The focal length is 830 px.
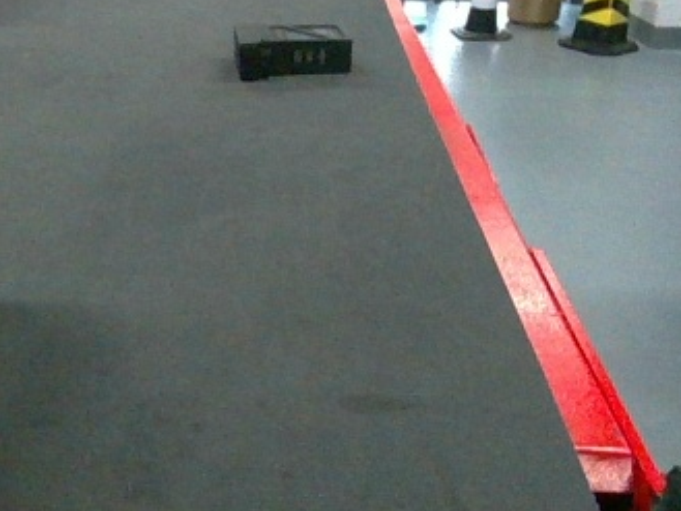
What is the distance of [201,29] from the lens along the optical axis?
1176 millimetres

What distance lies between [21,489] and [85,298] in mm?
174

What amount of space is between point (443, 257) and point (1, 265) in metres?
0.315

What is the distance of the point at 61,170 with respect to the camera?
0.717m

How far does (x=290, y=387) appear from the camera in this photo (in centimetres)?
45.7

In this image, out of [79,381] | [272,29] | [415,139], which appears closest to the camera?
[79,381]

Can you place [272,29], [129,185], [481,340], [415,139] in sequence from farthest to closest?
[272,29], [415,139], [129,185], [481,340]

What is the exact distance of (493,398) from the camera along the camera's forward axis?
0.460m

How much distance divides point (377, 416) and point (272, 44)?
63.1 centimetres

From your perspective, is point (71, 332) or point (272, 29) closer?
point (71, 332)

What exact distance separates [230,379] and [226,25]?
0.855 m

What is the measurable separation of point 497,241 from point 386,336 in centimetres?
16.8

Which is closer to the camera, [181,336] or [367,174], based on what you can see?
[181,336]

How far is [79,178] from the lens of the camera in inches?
27.56

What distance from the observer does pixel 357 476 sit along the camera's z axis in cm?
39.9

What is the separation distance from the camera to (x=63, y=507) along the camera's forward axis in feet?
1.196

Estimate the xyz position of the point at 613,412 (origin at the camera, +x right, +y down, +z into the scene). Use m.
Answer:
(0.149, 0.088, 0.472)

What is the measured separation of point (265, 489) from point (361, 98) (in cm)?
61.7

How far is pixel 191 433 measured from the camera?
0.416 meters

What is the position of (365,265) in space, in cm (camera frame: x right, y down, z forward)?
(1.6, 0.8, 58.9)

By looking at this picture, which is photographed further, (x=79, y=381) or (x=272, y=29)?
(x=272, y=29)

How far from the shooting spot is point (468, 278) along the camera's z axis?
581 millimetres

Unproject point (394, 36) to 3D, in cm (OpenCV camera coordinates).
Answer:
(7.0, -30.0, 116.9)
